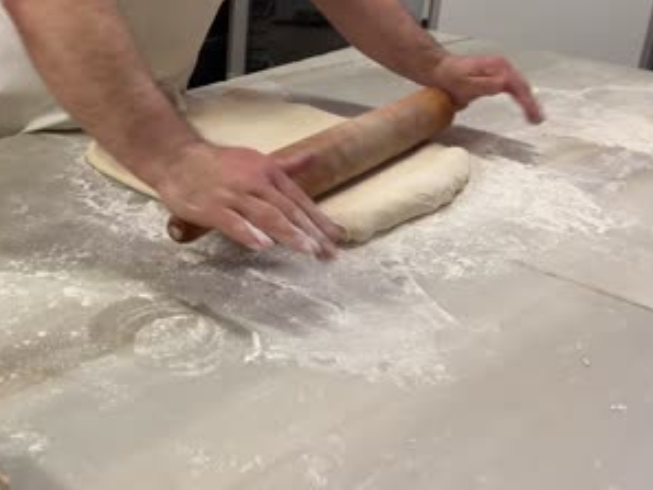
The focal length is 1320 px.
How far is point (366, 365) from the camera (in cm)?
107.2
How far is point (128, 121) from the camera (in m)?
1.167
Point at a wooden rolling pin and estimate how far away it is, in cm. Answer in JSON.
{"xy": [355, 146], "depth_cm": 132.2}
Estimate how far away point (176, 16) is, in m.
1.522
